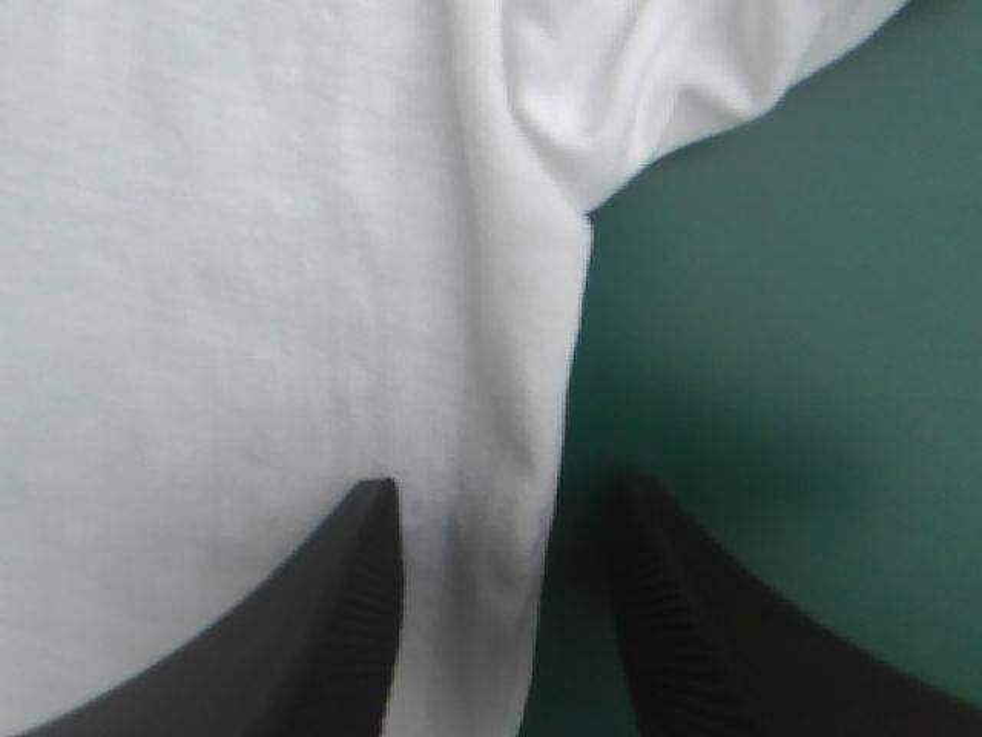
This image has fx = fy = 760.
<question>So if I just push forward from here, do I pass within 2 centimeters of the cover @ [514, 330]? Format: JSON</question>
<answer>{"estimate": false}</answer>
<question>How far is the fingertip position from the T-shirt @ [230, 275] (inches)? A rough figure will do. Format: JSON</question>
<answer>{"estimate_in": 2}</answer>
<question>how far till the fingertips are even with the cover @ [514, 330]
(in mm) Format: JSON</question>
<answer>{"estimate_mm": 6}</answer>
